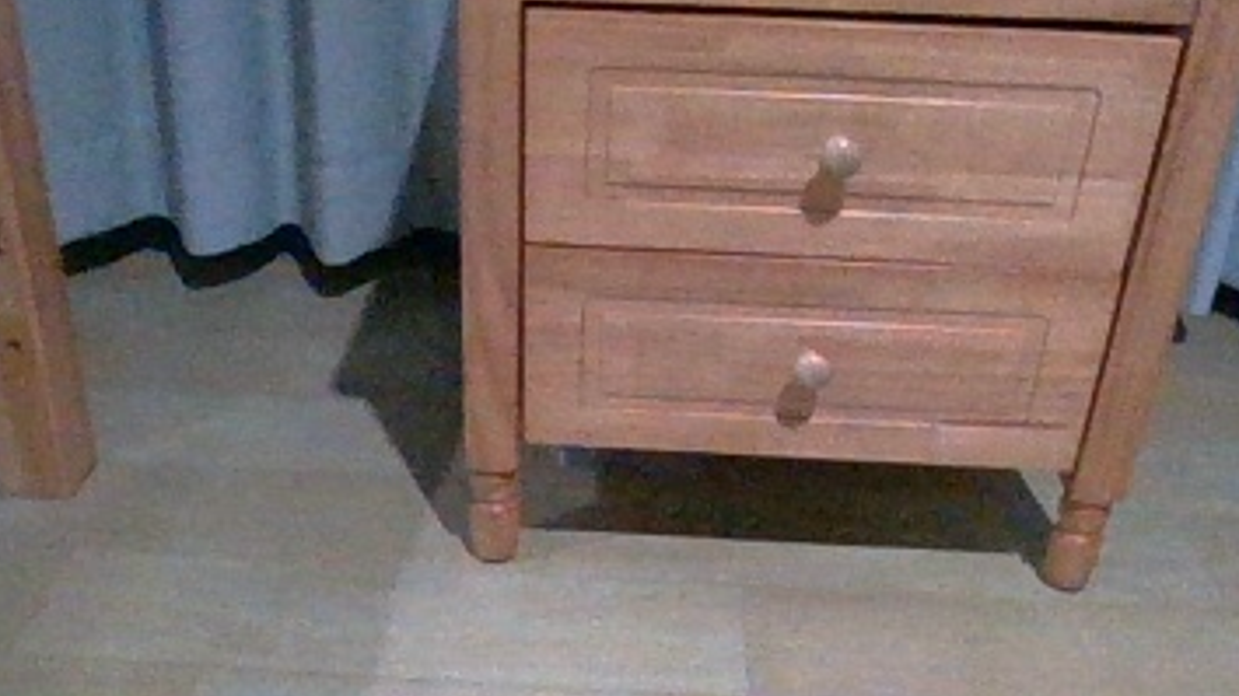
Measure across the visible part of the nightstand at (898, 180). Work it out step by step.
Physical size ≈ 43.5 cm
Endpoints: (463, 166), (1208, 191)
Size in pixels = sqrt((1208 - 463)^2 + (191 - 166)^2) = 745 px
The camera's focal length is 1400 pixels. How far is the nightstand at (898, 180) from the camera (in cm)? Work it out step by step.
Distance from the camera = focal length * physical size / size in pixels = 1400 * 43.5 / 745 = 81.7 cm
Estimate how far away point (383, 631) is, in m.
0.939
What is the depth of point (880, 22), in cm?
78.6
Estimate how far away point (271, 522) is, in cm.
105.0
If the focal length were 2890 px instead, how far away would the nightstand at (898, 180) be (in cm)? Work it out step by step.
Distance from the camera = focal length * physical size / size in pixels = 2890 * 43.5 / 745 = 168.7 cm
